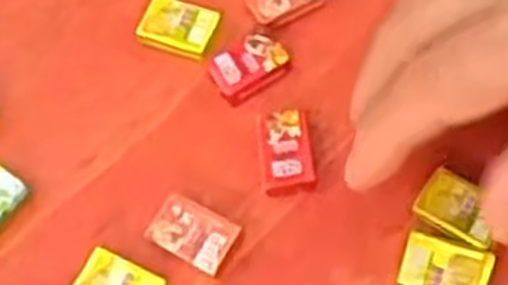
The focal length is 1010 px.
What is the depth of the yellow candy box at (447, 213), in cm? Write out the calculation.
Opposite edges: (414, 200), (493, 244)
True span ≈ 2.8 cm
Span in the image = √((493 - 414)² + (244 - 200)²) = 90 px
Depth = focal length · true span / span in the image = 1010 · 2.8 / 90 = 31.4 cm
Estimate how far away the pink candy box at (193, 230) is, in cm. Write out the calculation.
Opposite edges: (155, 212), (229, 255)
True span ≈ 2.6 cm
Span in the image = √((229 - 155)² + (255 - 212)²) = 86 px
Depth = focal length · true span / span in the image = 1010 · 2.6 / 86 = 30.5 cm
